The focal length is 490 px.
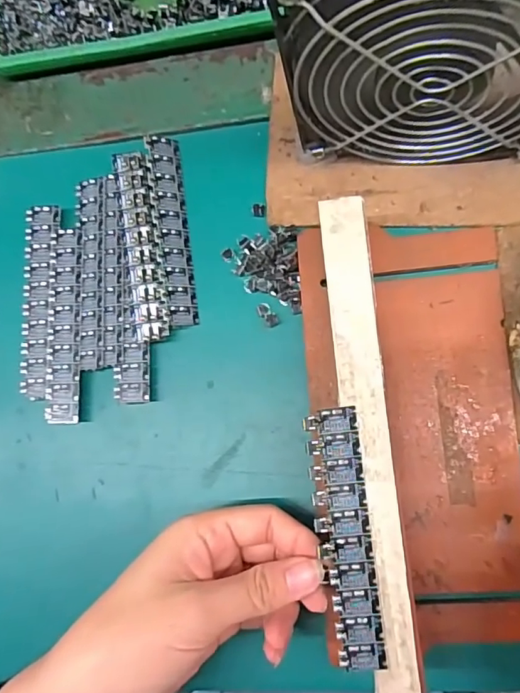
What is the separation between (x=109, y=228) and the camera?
28.9 centimetres

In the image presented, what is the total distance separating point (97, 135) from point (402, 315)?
208 millimetres

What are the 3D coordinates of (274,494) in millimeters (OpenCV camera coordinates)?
(8, 79, 258)

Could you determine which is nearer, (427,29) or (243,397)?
(427,29)

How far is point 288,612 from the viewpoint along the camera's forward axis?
212 millimetres

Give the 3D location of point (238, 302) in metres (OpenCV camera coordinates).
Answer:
(-0.011, -0.023, 0.272)

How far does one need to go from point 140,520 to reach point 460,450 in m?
0.171

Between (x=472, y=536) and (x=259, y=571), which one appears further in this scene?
(x=472, y=536)

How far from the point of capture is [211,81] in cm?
29.8

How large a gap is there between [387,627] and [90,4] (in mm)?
374

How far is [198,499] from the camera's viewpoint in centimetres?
26.2

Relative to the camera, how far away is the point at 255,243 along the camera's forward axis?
270 mm

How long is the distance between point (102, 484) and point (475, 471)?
0.197 m

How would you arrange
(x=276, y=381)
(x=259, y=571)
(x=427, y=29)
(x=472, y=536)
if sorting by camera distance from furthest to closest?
1. (x=276, y=381)
2. (x=472, y=536)
3. (x=259, y=571)
4. (x=427, y=29)

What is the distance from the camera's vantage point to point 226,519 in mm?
223

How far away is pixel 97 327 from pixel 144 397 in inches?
1.89

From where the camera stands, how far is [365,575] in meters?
0.202

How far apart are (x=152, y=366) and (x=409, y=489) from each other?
15.0 centimetres

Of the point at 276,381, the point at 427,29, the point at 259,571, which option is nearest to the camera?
the point at 427,29

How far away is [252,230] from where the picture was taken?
277 millimetres

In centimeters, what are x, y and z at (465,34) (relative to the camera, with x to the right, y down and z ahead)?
(7.3, -11.1, 17.8)

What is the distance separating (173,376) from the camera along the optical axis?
275 mm

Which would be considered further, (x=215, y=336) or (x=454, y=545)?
(x=215, y=336)
